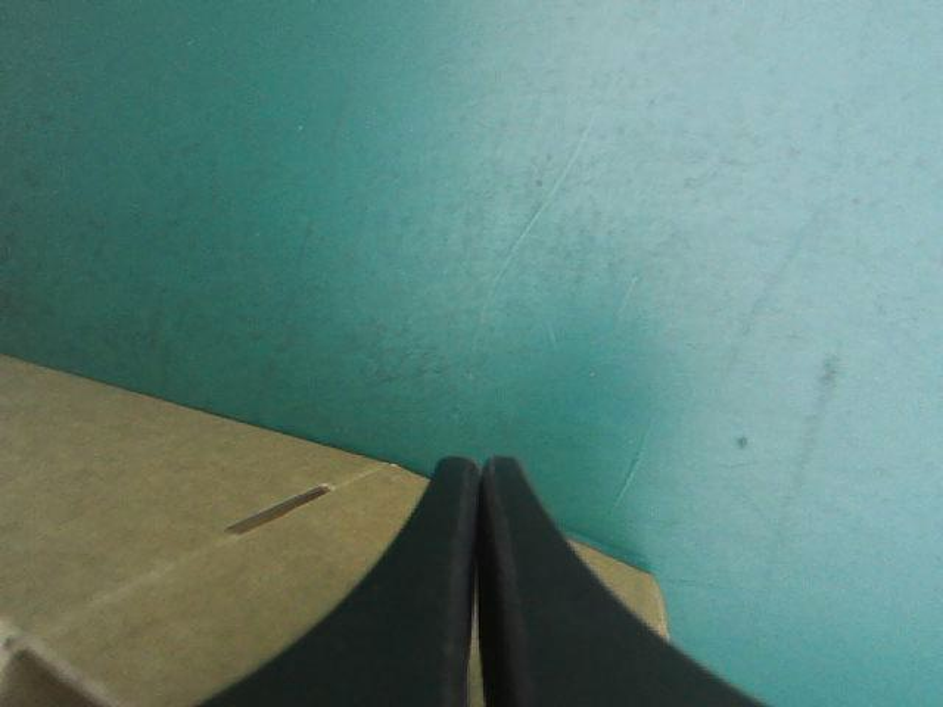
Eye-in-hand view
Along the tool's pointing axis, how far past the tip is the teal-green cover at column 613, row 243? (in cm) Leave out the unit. 15.1
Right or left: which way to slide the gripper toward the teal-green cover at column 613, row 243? right
